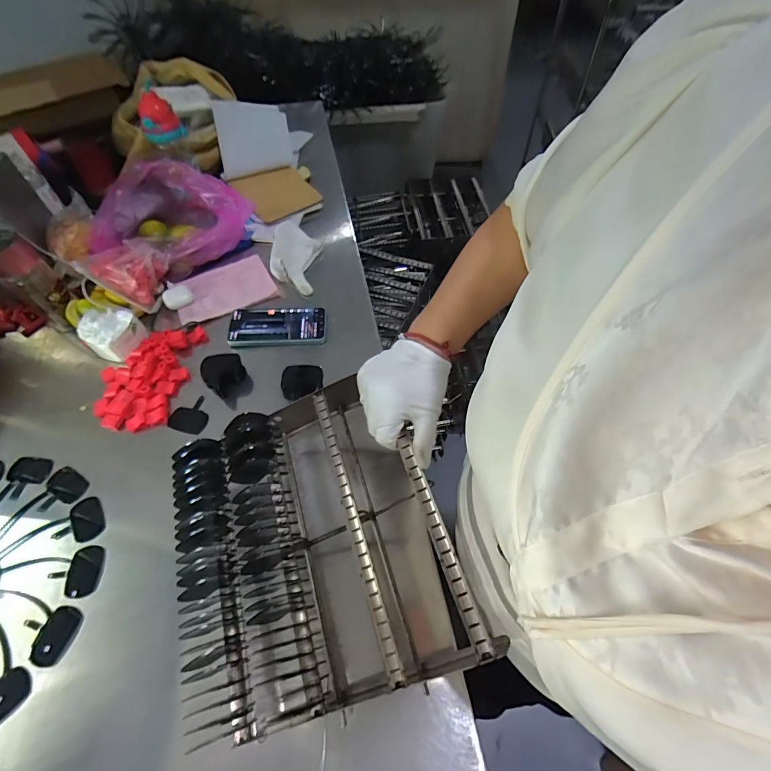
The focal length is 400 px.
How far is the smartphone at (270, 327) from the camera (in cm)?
68.6
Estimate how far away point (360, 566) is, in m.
0.37
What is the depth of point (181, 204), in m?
0.69
